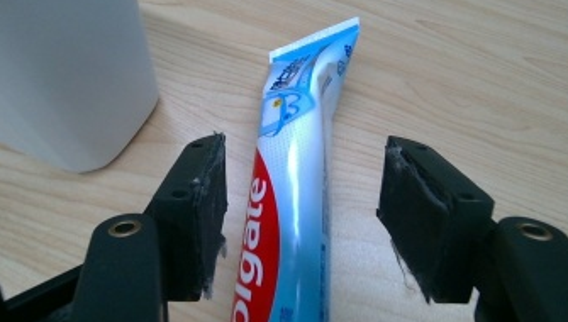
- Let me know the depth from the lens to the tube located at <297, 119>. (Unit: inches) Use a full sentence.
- The tube located at <297, 119> has a depth from the camera of 6.3 in.
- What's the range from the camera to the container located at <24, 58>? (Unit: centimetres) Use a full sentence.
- The estimated depth of the container located at <24, 58> from the camera is 11.2 cm.
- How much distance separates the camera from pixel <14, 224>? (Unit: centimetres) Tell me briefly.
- The camera is separated from pixel <14, 224> by 16.5 cm.
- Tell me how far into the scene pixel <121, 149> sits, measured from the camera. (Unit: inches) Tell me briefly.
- The camera is separated from pixel <121, 149> by 7.2 in.
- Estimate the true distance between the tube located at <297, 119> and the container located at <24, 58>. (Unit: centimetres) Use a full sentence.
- Going straight from the tube located at <297, 119> to the container located at <24, 58> covers 10.0 cm.
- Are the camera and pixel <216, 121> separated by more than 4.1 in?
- Yes.
